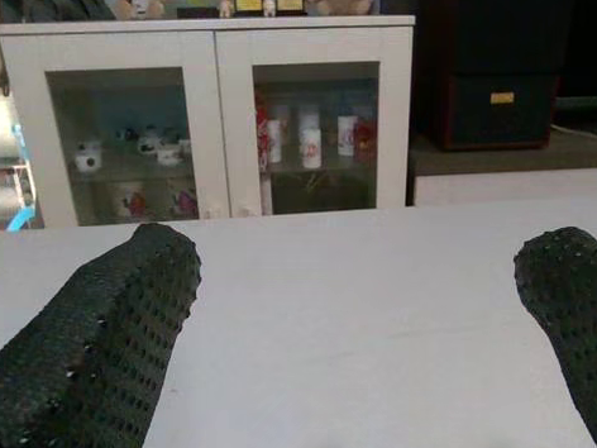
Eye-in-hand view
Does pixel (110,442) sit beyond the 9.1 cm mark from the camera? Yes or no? No
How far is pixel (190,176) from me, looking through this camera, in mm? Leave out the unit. 960
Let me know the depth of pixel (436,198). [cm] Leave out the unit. 94.4
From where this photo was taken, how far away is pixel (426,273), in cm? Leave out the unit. 38.1
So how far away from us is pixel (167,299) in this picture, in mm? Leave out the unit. 92
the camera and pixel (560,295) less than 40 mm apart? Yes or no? No
